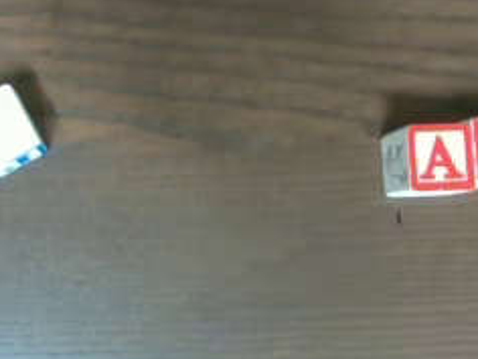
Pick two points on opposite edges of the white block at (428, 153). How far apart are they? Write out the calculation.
Actual size ≈ 3.1 cm
Edges: (428, 124), (428, 195)
Size in pixels = 195 - 124 = 71 px
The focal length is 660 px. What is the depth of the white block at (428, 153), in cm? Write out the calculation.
Depth = focal length · actual size / size in pixels = 660 · 3.1 / 71 = 28.8 cm
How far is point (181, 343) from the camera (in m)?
0.307
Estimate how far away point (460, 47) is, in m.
0.326
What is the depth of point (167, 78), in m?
0.317
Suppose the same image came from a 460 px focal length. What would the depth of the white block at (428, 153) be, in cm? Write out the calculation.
Depth = focal length · actual size / size in pixels = 460 · 3.1 / 71 = 20.1 cm
